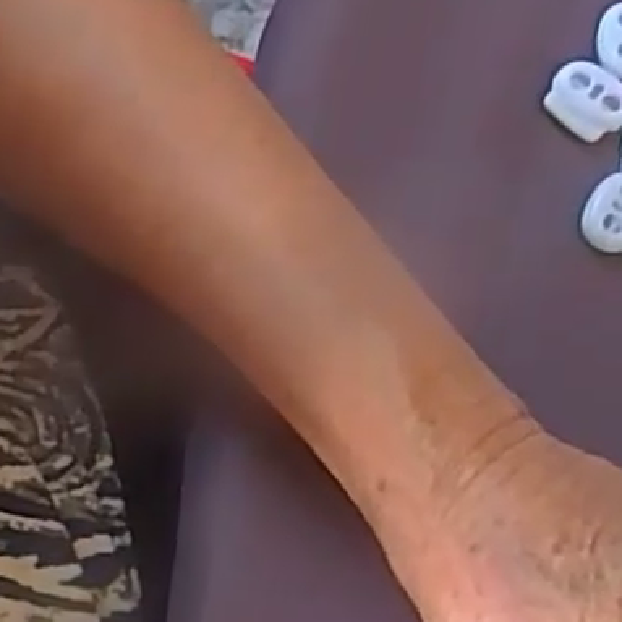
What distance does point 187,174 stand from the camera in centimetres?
23.9

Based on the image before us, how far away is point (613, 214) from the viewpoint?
29.5cm

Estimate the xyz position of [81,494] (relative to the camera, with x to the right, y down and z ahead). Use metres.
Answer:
(-0.063, 0.050, 0.291)

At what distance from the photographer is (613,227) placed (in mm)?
294

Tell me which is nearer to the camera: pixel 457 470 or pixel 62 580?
pixel 457 470

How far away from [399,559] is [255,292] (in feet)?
0.205

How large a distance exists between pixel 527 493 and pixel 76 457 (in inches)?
5.41

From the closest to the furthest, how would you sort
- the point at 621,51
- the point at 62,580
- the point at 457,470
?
the point at 457,470 → the point at 62,580 → the point at 621,51

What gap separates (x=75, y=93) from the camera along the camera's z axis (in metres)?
0.247

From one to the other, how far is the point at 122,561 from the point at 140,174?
0.364ft

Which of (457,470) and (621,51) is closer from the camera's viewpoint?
(457,470)

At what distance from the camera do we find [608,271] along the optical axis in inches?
11.67

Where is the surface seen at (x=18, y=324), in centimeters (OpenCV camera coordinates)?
(-8.4, 0.4, 30.6)

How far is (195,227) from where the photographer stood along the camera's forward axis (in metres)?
0.237

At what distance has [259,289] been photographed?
0.231 metres

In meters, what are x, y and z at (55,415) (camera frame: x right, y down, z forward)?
(-0.072, 0.029, 0.300)

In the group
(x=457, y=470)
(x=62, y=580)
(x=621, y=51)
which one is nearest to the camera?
(x=457, y=470)

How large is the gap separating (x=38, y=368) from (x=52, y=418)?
0.016 metres

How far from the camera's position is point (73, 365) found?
31.0 cm

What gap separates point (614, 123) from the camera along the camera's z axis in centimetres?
30.4

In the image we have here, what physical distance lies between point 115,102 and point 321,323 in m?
0.072
